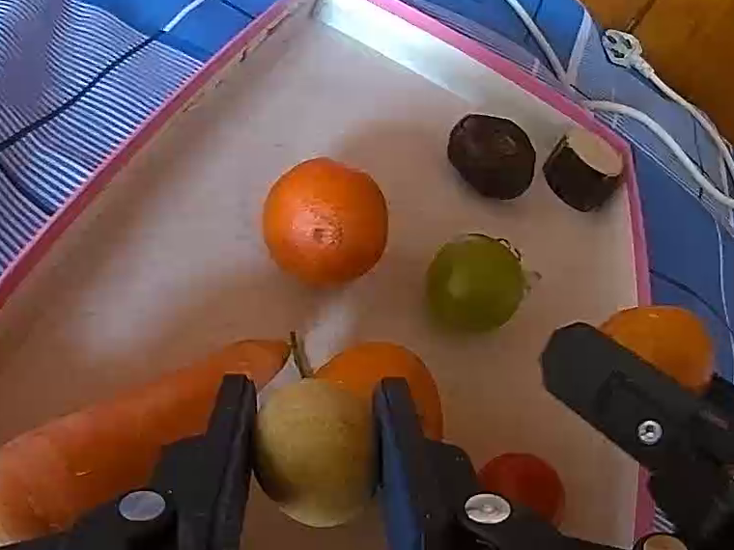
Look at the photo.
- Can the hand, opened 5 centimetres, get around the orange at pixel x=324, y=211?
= yes
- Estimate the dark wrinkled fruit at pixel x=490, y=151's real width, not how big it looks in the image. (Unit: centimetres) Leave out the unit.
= 4
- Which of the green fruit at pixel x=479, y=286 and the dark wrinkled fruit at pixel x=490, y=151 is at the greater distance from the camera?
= dark wrinkled fruit
